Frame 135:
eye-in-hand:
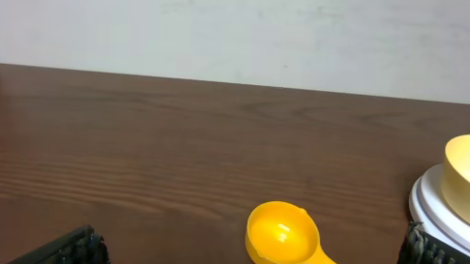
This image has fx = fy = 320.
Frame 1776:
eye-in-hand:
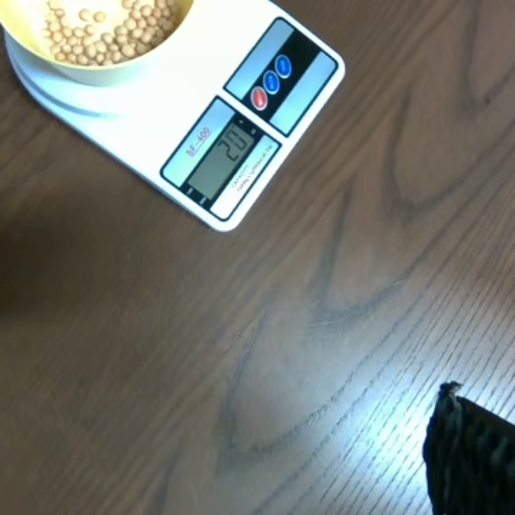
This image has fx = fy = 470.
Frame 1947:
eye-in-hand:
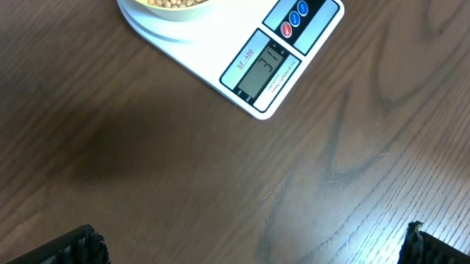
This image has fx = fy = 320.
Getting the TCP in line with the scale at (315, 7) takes 6 centimeters to the right and 5 centimeters up.
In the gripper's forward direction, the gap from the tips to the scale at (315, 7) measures 28 centimeters.
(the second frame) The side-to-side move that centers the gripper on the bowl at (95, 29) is 7 centimeters to the left.
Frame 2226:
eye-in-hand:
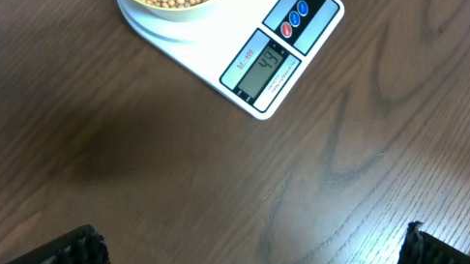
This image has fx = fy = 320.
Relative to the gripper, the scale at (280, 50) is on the right.
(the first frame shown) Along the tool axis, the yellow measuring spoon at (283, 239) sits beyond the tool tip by 15 centimeters.
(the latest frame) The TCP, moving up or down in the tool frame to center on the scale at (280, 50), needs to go 1 centimeter up.
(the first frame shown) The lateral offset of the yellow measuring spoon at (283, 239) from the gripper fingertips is 3 centimeters to the right.
